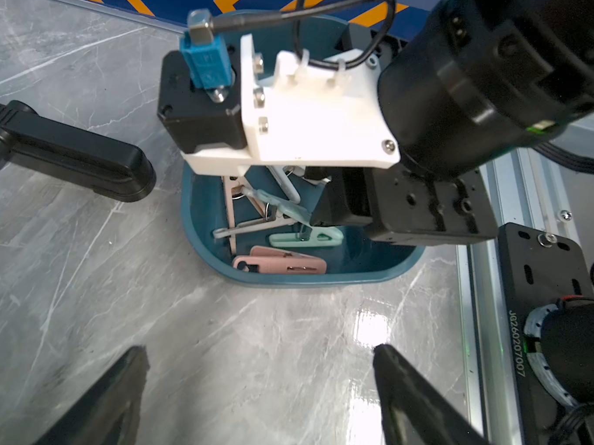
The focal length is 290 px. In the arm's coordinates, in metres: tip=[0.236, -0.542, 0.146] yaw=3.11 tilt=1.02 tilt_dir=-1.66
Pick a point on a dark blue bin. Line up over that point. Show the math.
Dark blue bin: pixel (363, 260)
Going straight down, the gripper lands at: (247, 373)
Gap right in the picture ≈ 0.091 m
Gap up in the picture ≈ 0.074 m
Picture right, in the arm's axes = (cos(yaw), sin(yaw)) = (cos(3.11), sin(3.11)) = (-1.000, 0.032)
Picture up, in the arm's axes = (-sin(yaw), cos(yaw)) = (-0.032, -1.000)
Move = gap right × picture right + gap up × picture up = 0.091 × (-1.000, 0.032) + 0.074 × (-0.032, -1.000) = (-0.093, -0.071) m
Goal = tip + move = (0.236, -0.542) + (-0.093, -0.071) = (0.143, -0.613) m
Distance to move = √((-0.093)² + (-0.071)²) = 0.117 m
Already lined up (within 0.02 m)? 0.117 ≥ 0.02, so no
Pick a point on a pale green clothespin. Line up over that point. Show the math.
Pale green clothespin: pixel (314, 236)
Going straight down, the gripper lands at: (247, 373)
Gap right in the picture ≈ 0.052 m
Gap up in the picture ≈ 0.092 m
Picture right, in the arm's axes = (cos(yaw), sin(yaw)) = (cos(3.11), sin(3.11)) = (-1.000, 0.032)
Picture up, in the arm's axes = (-sin(yaw), cos(yaw)) = (-0.032, -1.000)
Move = gap right × picture right + gap up × picture up = 0.052 × (-1.000, 0.032) + 0.092 × (-0.032, -1.000) = (-0.055, -0.090) m
Goal = tip + move = (0.236, -0.542) + (-0.055, -0.090) = (0.181, -0.632) m
Distance to move = √((-0.055)² + (-0.090)²) = 0.105 m
Already lined up (within 0.02 m)? 0.105 ≥ 0.02, so no
